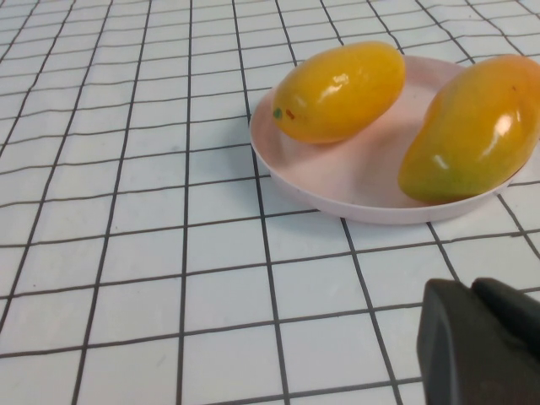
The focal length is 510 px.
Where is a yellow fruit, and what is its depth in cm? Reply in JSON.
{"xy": [346, 86], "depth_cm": 31.8}
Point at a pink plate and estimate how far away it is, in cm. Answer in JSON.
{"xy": [346, 179], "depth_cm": 33.4}
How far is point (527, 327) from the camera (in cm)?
8.7
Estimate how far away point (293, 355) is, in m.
0.243
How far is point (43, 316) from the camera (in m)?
0.277
